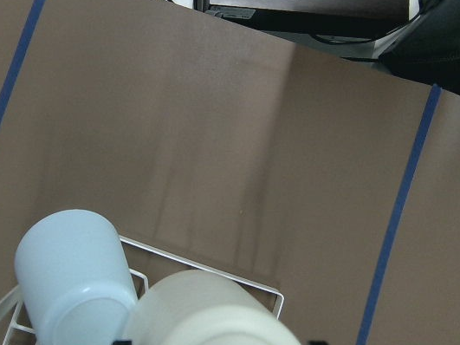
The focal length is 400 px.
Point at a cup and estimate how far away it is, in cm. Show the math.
Pixel: (71, 265)
Opposite edges: (24, 298), (127, 267)
Span in pixels = sqrt((127 - 24)^2 + (298 - 267)^2) = 108 px
True span ≈ 6.4 cm
Distance = focal length * true span / span in pixels = 400 * 6.4 / 108 = 23.7 cm
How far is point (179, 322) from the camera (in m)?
0.16
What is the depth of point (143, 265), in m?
0.38
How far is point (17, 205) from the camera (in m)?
0.37
